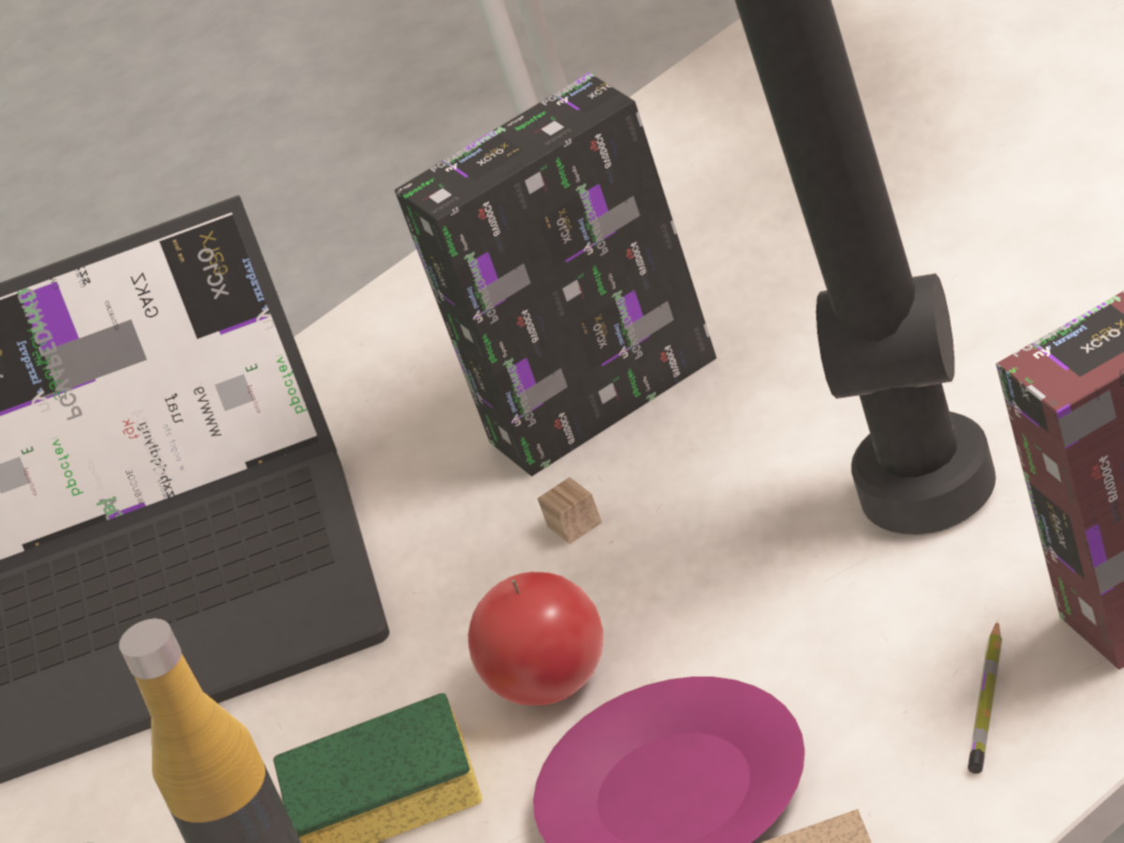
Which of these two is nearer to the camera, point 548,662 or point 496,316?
point 548,662

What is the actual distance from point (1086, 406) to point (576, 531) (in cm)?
44.4

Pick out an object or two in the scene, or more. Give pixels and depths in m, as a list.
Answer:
- box [558, 272]: 2.172 m
- bottle [201, 750]: 1.860 m

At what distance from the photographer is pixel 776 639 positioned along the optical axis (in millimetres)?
2040

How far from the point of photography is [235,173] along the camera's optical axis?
4.406 meters

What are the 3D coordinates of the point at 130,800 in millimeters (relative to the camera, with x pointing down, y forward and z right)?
(238, 2091, -270)

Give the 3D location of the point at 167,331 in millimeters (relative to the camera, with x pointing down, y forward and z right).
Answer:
(-62, 2271, -269)

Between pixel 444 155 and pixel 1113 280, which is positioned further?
pixel 444 155

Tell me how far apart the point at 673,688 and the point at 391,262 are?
2.179 metres

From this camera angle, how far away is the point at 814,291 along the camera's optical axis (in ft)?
7.561

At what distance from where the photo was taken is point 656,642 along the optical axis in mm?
2069

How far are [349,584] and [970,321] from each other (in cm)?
45.0

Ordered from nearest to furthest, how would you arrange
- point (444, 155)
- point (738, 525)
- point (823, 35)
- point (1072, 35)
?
point (823, 35), point (738, 525), point (1072, 35), point (444, 155)

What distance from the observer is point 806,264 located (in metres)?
2.332

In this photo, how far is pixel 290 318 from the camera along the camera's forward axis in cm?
410.5

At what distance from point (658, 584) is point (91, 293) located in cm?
45.1

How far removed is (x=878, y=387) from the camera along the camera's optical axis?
201.9 cm

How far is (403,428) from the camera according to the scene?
91.12 inches
